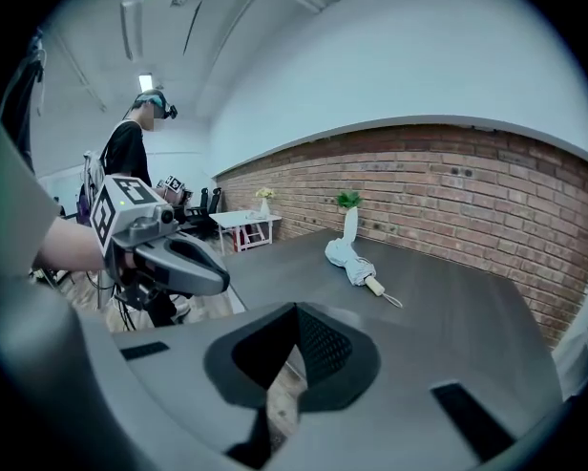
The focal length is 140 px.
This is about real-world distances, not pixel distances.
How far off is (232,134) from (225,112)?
0.824m

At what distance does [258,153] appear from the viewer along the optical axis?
1464mm

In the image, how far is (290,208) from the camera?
1.401 m

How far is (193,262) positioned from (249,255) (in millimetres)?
529

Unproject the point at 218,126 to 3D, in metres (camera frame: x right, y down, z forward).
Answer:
(-1.720, -2.444, 2.580)

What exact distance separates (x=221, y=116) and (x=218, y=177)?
1.482m

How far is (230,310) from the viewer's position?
1216mm

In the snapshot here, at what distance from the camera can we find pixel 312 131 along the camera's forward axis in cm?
88.2

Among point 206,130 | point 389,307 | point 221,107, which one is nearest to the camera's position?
point 389,307

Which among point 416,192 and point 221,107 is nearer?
point 416,192

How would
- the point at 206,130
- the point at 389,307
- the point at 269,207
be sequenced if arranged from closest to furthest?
the point at 389,307
the point at 269,207
the point at 206,130

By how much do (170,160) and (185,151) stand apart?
45.0cm

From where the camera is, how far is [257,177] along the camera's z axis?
180.4 cm

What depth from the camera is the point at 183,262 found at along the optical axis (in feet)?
0.437

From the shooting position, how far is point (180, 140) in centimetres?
276.3

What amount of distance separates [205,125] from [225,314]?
4570mm

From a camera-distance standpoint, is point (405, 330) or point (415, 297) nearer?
point (405, 330)

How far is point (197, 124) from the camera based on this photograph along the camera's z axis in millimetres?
2894

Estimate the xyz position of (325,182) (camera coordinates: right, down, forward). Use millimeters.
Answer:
(242, -399, 1042)

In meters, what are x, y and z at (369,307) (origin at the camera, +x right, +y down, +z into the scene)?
(0.206, 0.196, 0.343)

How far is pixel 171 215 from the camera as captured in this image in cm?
16.2

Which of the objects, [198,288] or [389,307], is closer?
[198,288]

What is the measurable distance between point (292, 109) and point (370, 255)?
1.252 metres
